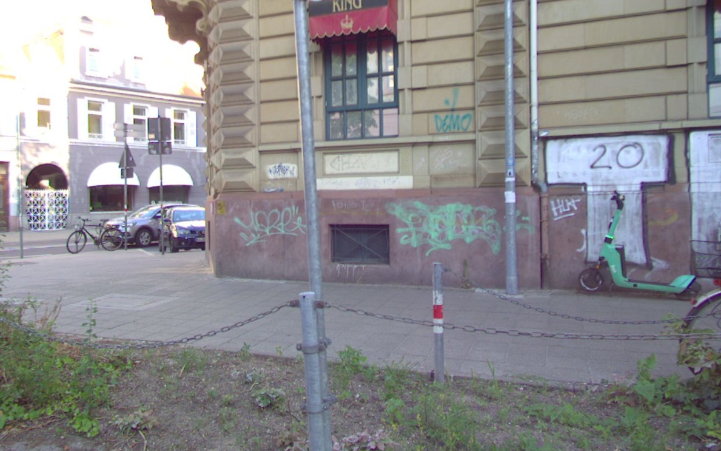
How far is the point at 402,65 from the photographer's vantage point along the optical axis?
27.6 feet

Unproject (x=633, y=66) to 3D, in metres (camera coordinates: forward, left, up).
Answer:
(7.65, -3.28, 1.87)

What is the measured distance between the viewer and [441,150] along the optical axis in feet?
27.3

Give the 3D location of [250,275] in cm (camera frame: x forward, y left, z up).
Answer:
(904, 167, -73)

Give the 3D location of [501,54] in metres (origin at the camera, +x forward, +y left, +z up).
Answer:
(7.89, -1.79, 2.12)

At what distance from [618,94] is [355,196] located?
351cm

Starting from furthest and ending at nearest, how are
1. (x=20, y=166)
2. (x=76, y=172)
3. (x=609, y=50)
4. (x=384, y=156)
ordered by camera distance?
1. (x=76, y=172)
2. (x=20, y=166)
3. (x=384, y=156)
4. (x=609, y=50)

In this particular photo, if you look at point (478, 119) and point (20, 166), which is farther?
point (20, 166)

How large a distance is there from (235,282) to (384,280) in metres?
2.21

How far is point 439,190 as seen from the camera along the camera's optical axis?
8225 millimetres

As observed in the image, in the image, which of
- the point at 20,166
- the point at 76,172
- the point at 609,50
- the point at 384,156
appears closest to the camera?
the point at 609,50

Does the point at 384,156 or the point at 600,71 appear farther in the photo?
the point at 384,156

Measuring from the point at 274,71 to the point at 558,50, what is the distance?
13.0ft

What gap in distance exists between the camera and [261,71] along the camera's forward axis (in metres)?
9.11

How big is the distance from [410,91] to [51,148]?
97.9 ft

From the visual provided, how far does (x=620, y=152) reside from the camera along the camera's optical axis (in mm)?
7712

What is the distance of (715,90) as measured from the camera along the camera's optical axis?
24.7 feet

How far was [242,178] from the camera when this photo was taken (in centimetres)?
903

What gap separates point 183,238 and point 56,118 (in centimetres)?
2069

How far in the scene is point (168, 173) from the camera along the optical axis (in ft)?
121

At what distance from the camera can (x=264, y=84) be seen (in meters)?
9.06

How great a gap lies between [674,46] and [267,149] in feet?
17.7

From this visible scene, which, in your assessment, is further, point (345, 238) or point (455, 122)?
point (345, 238)
